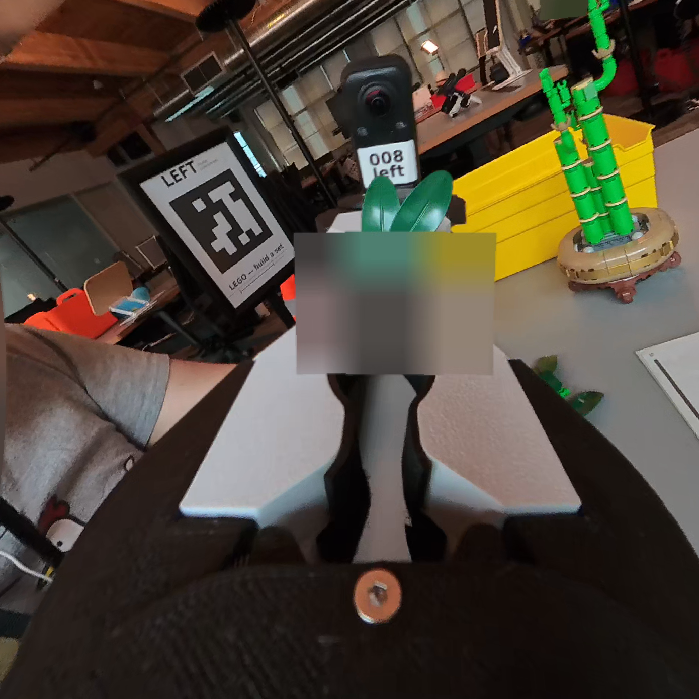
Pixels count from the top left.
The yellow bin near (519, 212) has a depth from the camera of 442 mm.
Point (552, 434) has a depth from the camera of 75 mm.
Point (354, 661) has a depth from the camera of 48 mm.
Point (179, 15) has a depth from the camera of 4704 mm.
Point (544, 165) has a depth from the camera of 575 mm.
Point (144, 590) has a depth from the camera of 60 mm.
